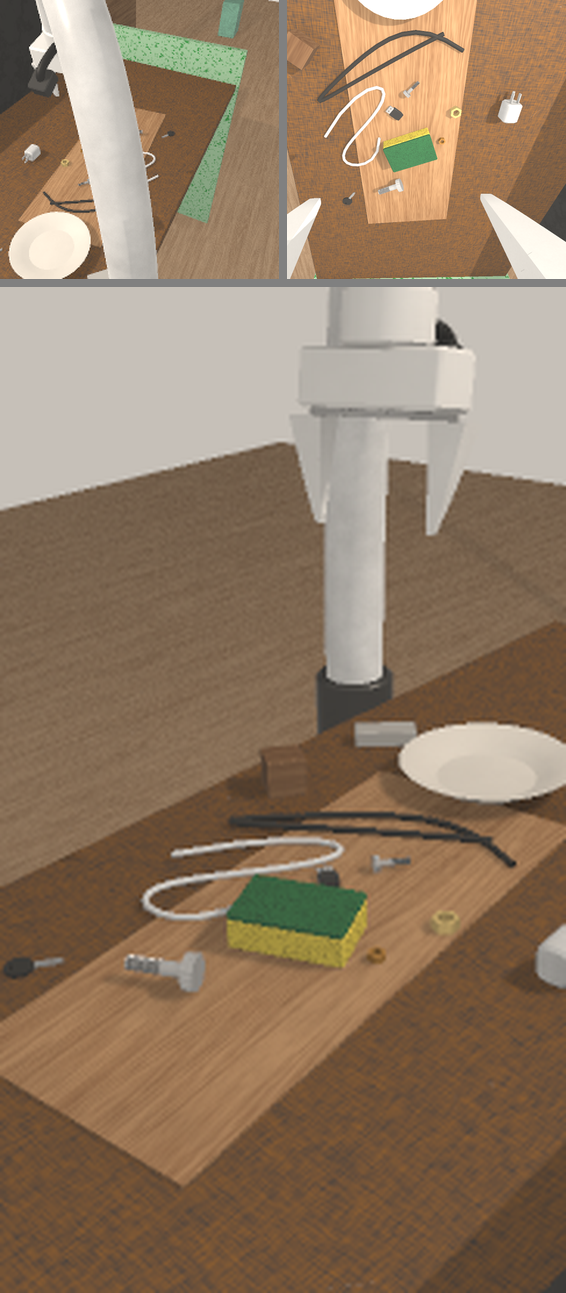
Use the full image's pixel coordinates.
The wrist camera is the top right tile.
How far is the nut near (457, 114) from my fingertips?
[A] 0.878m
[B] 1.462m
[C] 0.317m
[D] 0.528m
[C]

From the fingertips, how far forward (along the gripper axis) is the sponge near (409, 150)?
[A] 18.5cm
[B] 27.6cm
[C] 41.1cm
[B]

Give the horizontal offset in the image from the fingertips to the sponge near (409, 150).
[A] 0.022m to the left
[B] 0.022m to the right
[B]

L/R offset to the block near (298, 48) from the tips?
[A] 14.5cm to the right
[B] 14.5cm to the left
[B]

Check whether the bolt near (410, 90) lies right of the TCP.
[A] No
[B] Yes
[B]

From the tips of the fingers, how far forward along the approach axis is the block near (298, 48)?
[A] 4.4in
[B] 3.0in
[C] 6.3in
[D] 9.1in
[D]

